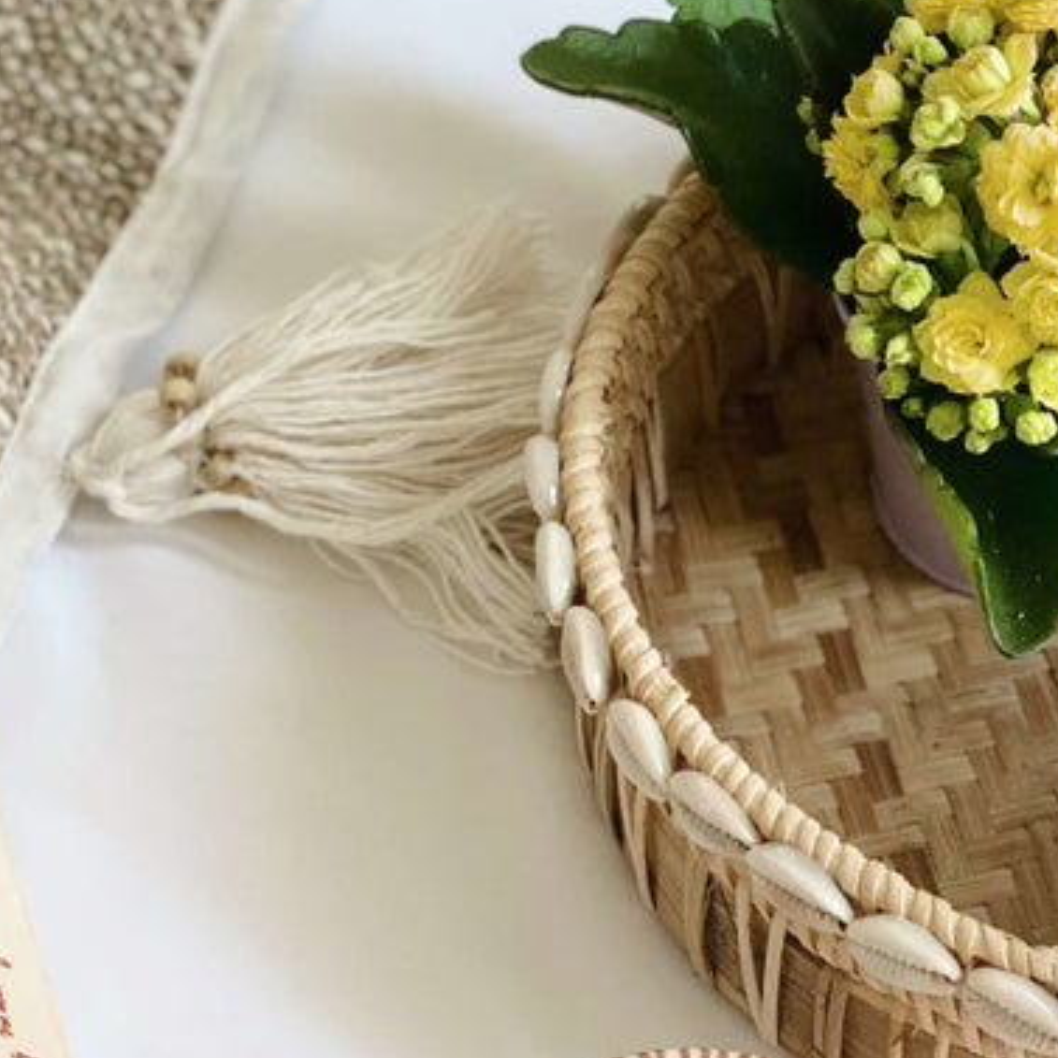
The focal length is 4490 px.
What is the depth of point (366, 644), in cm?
83.9
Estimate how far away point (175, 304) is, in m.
0.887
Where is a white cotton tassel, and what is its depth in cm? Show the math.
Pixel: (369, 433)
Edges: (77, 456), (537, 416)
Size in pixels = √((537 − 77)² + (456 − 416)²) = 462 px
Physical size ≈ 8.7 cm
Depth = focal length × physical size / size in pixels = 4490 × 8.7 / 462 = 84.6 cm
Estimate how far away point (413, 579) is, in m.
0.847
